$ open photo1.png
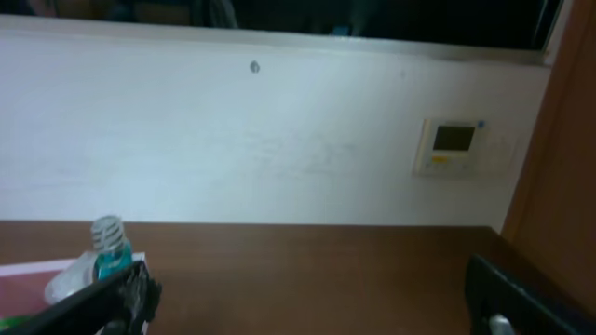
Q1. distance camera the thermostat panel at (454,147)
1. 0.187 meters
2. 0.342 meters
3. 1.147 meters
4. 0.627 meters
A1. 4

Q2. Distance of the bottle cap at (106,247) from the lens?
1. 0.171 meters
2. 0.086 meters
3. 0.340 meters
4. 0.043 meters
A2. 3

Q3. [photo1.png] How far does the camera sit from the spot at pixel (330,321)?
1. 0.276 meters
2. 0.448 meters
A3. 2

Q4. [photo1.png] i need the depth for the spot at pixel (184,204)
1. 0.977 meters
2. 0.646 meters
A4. 2

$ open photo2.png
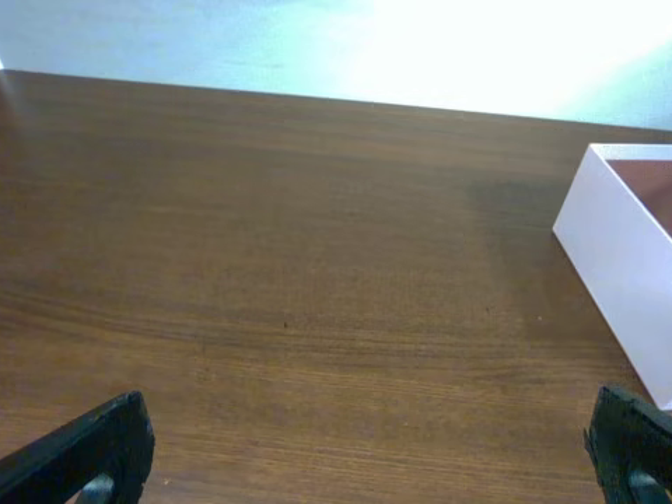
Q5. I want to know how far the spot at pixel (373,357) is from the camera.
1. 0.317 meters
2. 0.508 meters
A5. 1

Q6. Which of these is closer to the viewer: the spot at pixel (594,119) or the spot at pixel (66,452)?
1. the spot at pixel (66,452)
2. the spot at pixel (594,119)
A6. 1

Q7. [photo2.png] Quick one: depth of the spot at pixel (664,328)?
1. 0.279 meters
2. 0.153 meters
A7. 1

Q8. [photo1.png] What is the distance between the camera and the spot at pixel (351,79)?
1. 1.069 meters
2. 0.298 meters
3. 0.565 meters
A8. 3

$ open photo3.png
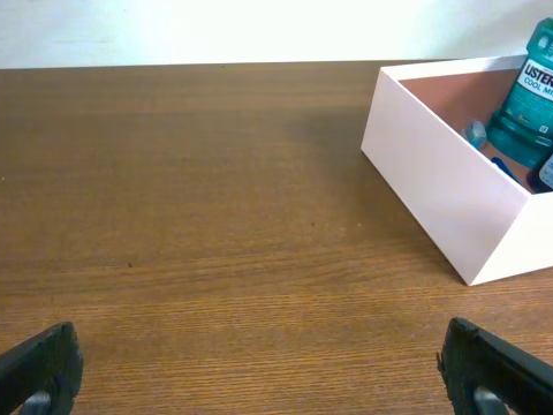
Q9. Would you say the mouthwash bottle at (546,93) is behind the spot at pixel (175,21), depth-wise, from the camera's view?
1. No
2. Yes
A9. 1

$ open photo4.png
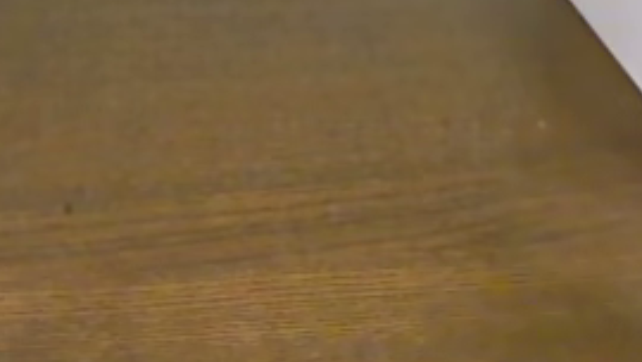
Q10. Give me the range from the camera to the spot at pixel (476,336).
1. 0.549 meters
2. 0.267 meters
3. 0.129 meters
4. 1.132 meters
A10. 2

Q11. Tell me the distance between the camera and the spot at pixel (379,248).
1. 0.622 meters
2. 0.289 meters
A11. 2

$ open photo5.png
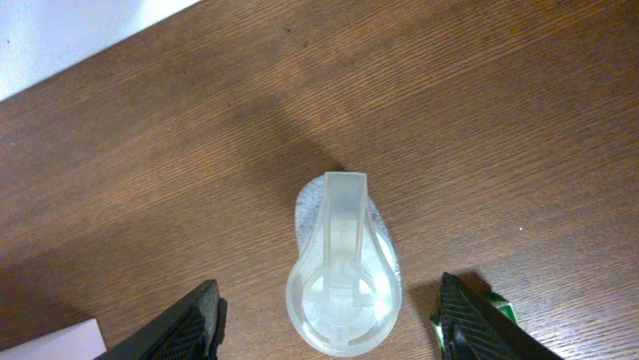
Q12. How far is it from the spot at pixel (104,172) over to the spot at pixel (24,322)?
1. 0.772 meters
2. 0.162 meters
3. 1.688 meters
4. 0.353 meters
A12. 2

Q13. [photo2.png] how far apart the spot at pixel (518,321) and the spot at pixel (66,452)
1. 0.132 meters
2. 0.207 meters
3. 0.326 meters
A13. 3

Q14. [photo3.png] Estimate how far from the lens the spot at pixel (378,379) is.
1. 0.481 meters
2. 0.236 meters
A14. 2

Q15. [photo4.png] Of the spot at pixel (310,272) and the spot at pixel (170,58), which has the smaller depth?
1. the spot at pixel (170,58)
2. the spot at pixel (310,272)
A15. 2

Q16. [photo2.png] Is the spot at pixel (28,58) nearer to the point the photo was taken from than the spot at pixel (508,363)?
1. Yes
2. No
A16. 2

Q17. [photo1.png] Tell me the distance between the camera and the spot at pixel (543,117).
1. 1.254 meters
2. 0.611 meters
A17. 2

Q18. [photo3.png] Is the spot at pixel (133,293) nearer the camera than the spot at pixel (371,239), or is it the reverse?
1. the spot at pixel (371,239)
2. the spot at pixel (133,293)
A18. 2

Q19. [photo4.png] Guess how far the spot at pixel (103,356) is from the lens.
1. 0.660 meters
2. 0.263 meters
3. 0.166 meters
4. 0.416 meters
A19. 2

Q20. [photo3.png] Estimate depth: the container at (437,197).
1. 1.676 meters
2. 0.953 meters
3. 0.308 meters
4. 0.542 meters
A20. 3

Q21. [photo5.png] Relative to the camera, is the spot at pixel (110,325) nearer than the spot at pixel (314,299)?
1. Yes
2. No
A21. 2

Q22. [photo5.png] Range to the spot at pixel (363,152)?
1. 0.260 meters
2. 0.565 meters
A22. 1

